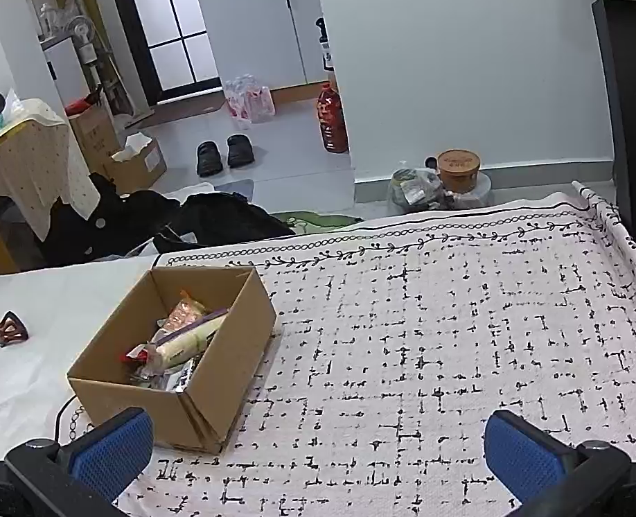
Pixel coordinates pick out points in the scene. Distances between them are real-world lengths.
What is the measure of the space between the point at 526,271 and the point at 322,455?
13.20 inches

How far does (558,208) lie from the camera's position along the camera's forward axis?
26.95 inches

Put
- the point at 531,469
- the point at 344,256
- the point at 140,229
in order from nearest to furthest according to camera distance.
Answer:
the point at 531,469 < the point at 344,256 < the point at 140,229

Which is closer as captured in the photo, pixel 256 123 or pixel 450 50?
pixel 450 50

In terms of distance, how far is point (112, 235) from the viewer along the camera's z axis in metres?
1.680

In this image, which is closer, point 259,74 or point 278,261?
point 278,261

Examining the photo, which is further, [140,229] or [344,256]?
[140,229]

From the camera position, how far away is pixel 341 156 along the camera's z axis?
2071 millimetres

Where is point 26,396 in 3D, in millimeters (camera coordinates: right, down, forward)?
(-403, 186, 616)

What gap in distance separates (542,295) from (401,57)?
3.754 ft

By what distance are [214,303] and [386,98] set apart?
1.159 meters

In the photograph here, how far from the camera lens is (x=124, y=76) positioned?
320.1 centimetres

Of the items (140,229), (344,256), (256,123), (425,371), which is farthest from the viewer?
(256,123)

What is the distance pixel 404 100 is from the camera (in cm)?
157.2

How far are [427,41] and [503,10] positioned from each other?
25.8 cm

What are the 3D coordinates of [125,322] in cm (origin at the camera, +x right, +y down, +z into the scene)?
(-22.9, 7.4, 58.2)

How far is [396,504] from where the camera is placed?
0.398 m

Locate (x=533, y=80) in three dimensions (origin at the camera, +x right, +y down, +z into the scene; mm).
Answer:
(671, -563, 1456)

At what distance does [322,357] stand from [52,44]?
287.7 cm

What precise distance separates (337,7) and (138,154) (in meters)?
1.128

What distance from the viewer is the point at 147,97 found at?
10.935 feet

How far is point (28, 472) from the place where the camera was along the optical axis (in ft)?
0.229

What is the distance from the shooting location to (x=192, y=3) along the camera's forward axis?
295.5 cm
